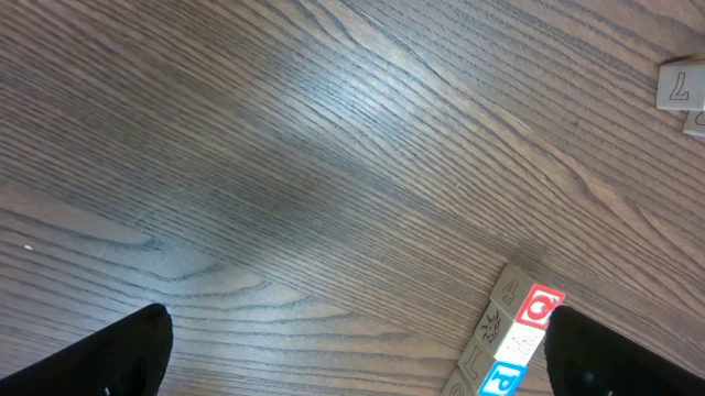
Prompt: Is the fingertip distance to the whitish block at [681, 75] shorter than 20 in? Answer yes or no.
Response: yes

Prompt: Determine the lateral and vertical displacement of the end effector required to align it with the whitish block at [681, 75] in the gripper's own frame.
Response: right: 8.3 in, then up: 1.7 in

